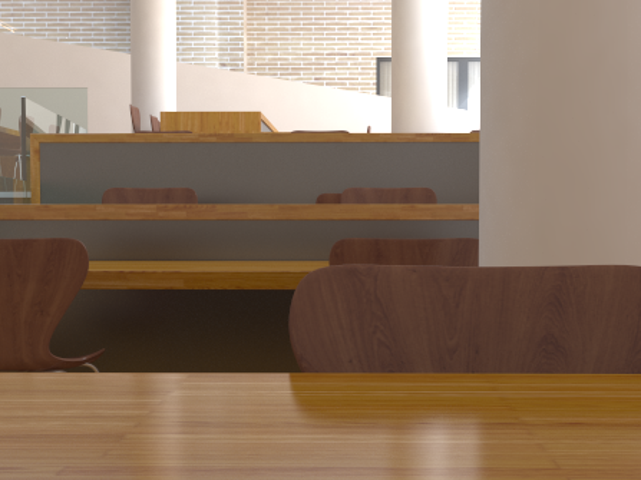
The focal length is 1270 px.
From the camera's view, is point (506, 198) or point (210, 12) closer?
point (506, 198)

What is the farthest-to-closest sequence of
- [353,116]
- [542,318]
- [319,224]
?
[353,116] → [319,224] → [542,318]

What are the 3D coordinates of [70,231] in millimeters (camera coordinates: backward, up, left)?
(-4083, 26, 798)

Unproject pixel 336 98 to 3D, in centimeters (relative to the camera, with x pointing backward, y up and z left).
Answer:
(-1388, 153, -17)

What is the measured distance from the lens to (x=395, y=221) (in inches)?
160

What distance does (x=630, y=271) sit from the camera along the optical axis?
1.26 meters

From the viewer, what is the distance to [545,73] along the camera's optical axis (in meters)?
2.53

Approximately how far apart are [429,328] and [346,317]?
8 centimetres

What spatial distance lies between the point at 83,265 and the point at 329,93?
1095 centimetres

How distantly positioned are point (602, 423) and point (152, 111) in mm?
11479

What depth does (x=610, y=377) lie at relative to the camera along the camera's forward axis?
40.1 inches

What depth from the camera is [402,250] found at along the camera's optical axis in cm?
303

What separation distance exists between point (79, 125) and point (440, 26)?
2806mm

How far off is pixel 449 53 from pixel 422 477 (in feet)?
44.9

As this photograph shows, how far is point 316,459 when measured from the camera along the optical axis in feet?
2.20

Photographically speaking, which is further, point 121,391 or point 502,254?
point 502,254

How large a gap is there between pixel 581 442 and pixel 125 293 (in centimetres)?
339

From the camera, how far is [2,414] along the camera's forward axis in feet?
2.71

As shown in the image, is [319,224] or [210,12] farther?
[210,12]

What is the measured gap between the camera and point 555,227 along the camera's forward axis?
2519mm

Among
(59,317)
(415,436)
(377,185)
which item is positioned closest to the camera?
(415,436)

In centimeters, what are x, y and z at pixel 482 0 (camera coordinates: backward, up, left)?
(-269, 50, -34)

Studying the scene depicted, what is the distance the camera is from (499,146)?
261 cm
